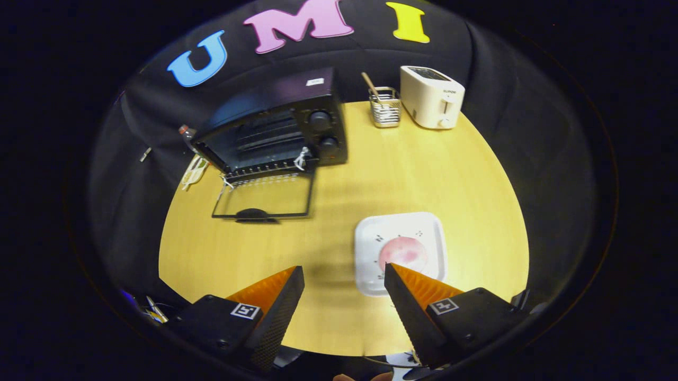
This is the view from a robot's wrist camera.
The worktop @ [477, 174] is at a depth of 31.5 centimetres.
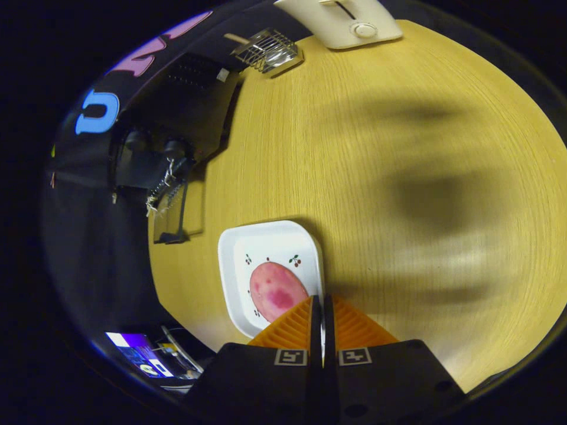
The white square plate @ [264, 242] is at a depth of 21.0 centimetres.
